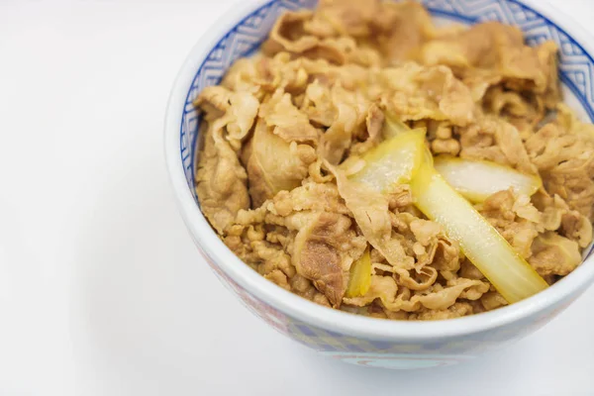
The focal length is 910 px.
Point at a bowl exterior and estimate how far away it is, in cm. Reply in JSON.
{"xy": [391, 348], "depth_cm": 28.7}
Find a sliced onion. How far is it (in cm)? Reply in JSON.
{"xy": [474, 236], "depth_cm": 31.0}
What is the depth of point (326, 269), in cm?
30.5
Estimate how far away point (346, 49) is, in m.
0.376
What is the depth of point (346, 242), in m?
0.311
